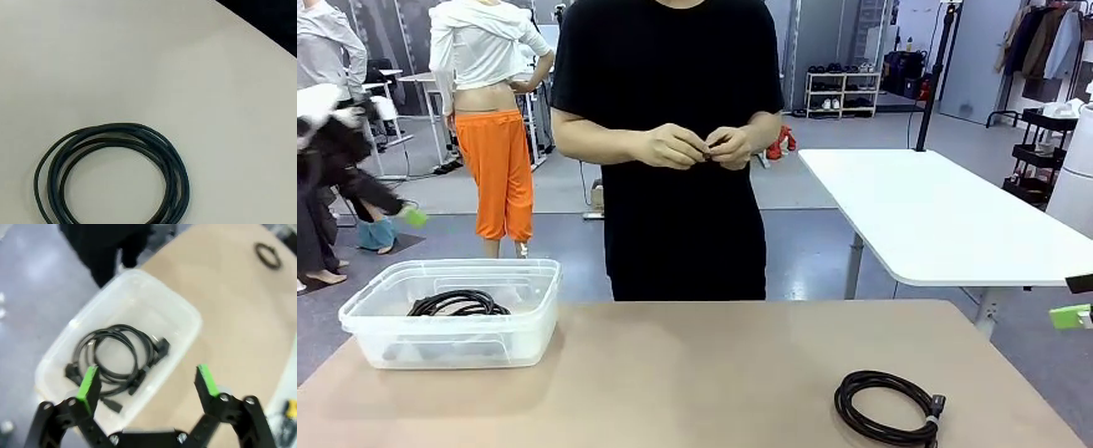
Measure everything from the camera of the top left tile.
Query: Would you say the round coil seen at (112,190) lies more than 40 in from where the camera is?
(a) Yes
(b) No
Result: b
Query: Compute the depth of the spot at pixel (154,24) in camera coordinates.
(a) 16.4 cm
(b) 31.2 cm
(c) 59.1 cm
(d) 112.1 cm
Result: c
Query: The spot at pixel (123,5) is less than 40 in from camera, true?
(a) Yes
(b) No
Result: a
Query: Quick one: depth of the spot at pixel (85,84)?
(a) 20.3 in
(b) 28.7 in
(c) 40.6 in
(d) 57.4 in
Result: a
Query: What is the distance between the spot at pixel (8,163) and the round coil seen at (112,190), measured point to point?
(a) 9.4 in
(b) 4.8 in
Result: b
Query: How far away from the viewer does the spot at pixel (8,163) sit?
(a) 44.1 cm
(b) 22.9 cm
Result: a
